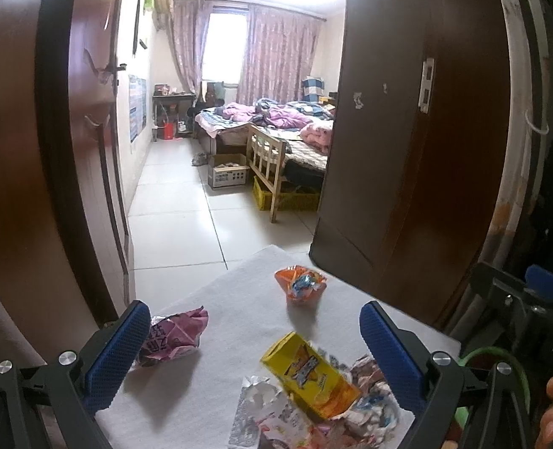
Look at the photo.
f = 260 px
> what is distance of pixel <71, 68> to the camera
I'd say 30.0 centimeters.
> Pixel <360, 72> closer than 160 centimeters to the lens? Reply YES or NO.
YES
> Work out how far pixel <356, 224> is from the camera's viewpoint.
103.3 centimeters or so.
> Tell me the distance from the viewpoint to pixel <229, 42>.
I'd say 363.4 centimeters.
> What is the depth value of pixel <38, 313>?
It's about 24.3 centimeters away.
